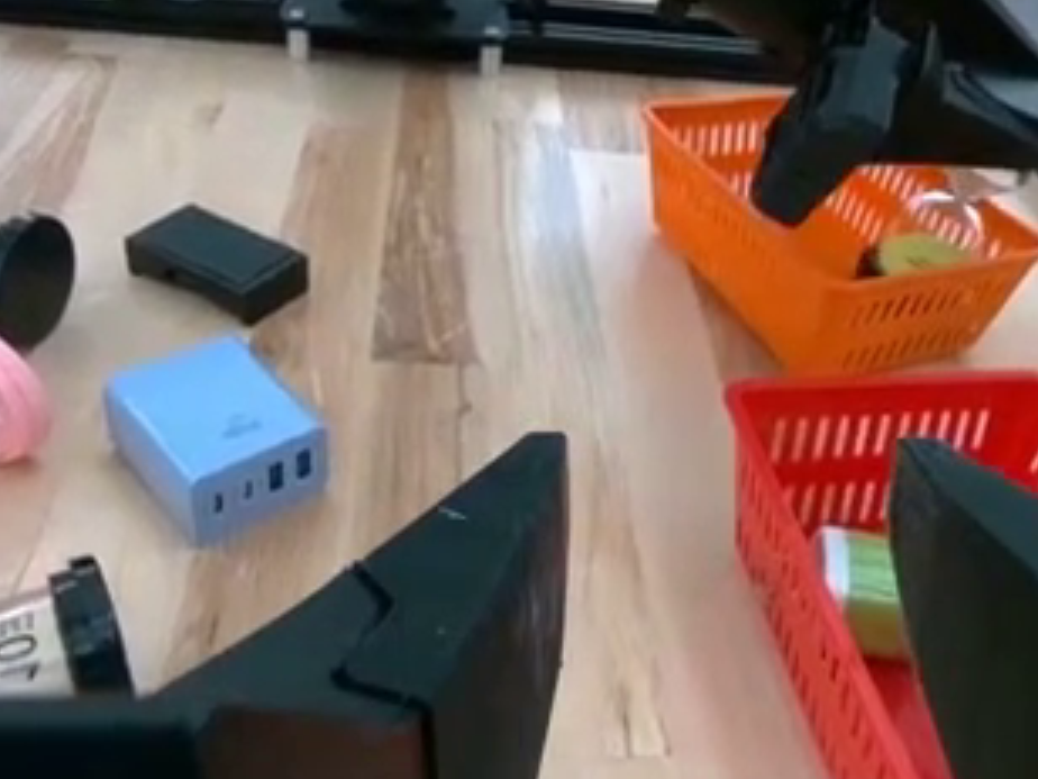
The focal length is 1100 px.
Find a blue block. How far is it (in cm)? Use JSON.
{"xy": [217, 440], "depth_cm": 31.8}
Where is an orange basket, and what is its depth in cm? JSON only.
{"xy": [840, 325], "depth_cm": 40.1}
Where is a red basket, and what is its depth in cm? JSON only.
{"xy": [817, 426], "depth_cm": 33.5}
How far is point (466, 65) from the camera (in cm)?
63.9
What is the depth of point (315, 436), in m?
0.330
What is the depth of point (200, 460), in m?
0.310
